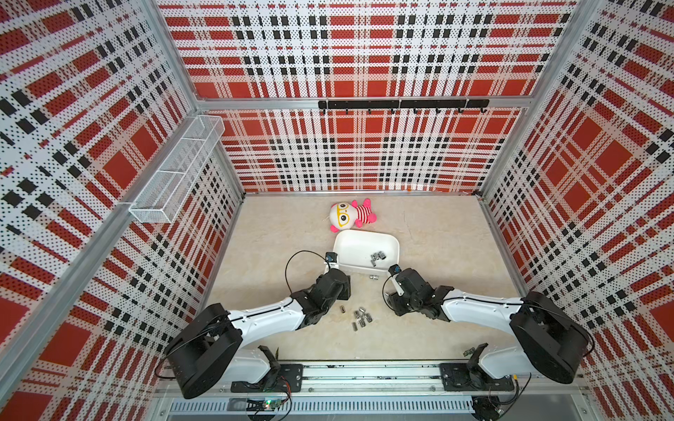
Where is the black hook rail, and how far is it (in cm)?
(345, 105), 89.8 cm
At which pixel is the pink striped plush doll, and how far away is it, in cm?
(343, 215), 105.3 cm
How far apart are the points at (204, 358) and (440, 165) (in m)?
1.10
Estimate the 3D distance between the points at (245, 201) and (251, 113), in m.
0.43
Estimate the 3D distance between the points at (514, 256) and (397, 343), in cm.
63.5
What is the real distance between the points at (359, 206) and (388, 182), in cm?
25.9
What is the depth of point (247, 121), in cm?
98.2
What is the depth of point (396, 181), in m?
1.27
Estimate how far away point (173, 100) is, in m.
0.82
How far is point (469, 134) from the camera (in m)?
1.05
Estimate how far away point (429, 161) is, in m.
1.17
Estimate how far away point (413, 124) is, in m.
1.02
